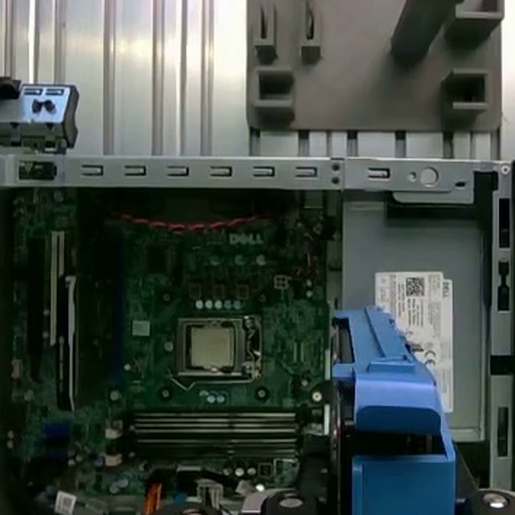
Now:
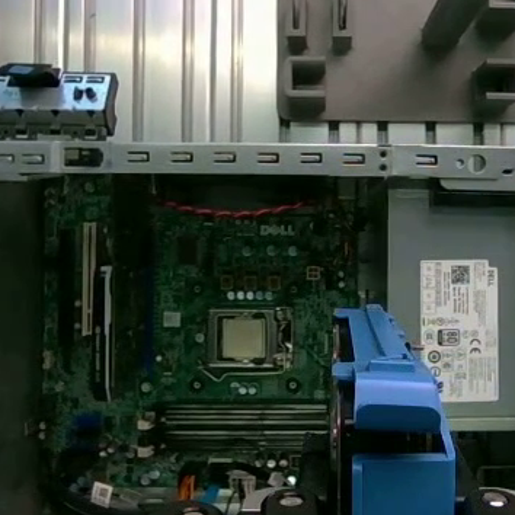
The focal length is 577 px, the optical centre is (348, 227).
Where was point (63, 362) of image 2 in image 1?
[31, 371]
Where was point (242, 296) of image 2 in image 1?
[210, 304]
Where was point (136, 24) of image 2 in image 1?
[106, 30]
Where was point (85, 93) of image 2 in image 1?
[44, 106]
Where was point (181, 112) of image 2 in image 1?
[151, 119]
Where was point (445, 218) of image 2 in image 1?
[401, 231]
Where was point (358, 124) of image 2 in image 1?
[328, 133]
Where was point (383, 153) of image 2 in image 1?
[335, 166]
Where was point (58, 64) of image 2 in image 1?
[27, 71]
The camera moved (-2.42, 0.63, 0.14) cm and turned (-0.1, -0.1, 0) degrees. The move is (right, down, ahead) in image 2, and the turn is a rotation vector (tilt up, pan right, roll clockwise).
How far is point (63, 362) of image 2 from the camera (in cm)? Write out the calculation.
Match in image 1: (31, 371)
Lens distortion: small
Without the rotation = (31, 371) rotated by (0.1, 0.1, 0) degrees = (32, 370)
Parallax in x = 32 − 63 = -31 px
Pixels from centre = 32 − 348 = -316 px
Depth = (focal length × move right − pixels from centre × move ahead) / parallax = (577 × (-2.42) − (-316) × 0.14) / (-31) = (-1396.34 − (-44.24)) / (-31) = -1352.1 / (-31) = 43.6 cm
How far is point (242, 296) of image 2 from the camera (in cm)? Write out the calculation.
Match in image 1: (210, 304)
Lens distortion: small
Without the rotation = (210, 304) rotated by (0.1, 0.1, 0) degrees = (211, 303)
Parallax in x = 211 − 242 = -31 px
Pixels from centre = 211 − 348 = -137 px
Depth = (focal length × move right − pixels from centre × move ahead) / parallax = (577 × (-2.42) − (-137) × 0.14) / (-31) = (-1396.34 − (-19.18)) / (-31) = -1377.16 / (-31) = 44.4 cm
